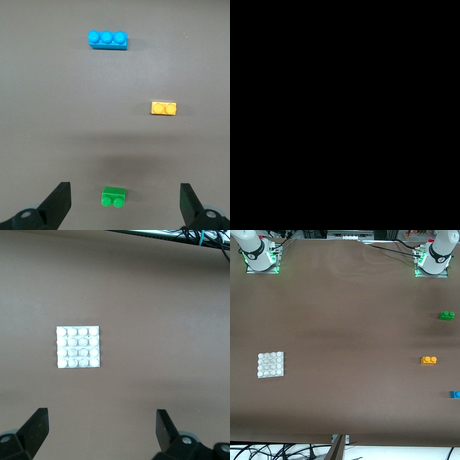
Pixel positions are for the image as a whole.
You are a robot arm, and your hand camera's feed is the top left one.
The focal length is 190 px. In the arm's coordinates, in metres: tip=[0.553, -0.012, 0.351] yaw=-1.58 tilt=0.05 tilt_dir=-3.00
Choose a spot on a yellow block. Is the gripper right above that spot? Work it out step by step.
Yellow block: pixel (164, 108)
Where the gripper would land: (133, 122)
Gap right in the picture ~ 0.080 m
Gap up in the picture ~ 0.040 m
Picture right, in the arm's axes = (cos(yaw), sin(yaw)) = (cos(-1.58), sin(-1.58)) = (-0.009, -1.000)
Picture up, in the arm's axes = (-sin(yaw), cos(yaw)) = (1.000, -0.009)
Move = gap right * picture right + gap up * picture up = 0.080 * (-0.009, -1.000) + 0.040 * (1.000, -0.009) = (0.039, -0.080) m
Goal = tip + move = (0.553, -0.012) + (0.039, -0.080) = (0.592, -0.092) m
Length of the move = sqrt(0.039**2 + (-0.080)**2) = 0.089 m
Lined up (within 0.02 m)? 0.089 >= 0.02, so no
